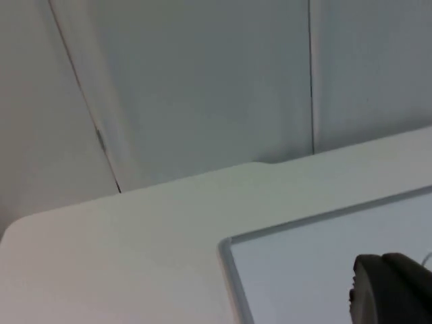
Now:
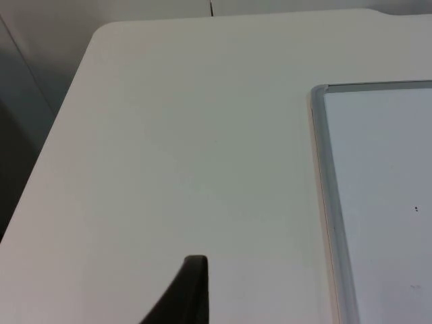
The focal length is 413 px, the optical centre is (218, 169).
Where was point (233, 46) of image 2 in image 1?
[142, 216]
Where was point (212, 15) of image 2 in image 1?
[120, 192]
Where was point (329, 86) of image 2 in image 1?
[232, 238]
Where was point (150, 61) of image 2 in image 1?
[63, 247]
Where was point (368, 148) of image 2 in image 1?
[278, 291]
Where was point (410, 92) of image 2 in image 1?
[302, 230]
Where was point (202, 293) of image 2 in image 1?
on the gripper
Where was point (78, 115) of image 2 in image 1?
out of view
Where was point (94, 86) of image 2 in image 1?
[7, 286]
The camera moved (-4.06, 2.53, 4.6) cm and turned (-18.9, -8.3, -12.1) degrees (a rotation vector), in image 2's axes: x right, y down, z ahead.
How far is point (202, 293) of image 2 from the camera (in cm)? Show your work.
In image 1: it moves with the camera, so can't triangulate
Depth ~ 9.7 cm
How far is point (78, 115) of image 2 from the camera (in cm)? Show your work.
In image 1: out of view, so can't triangulate
Depth ~ 60.8 cm
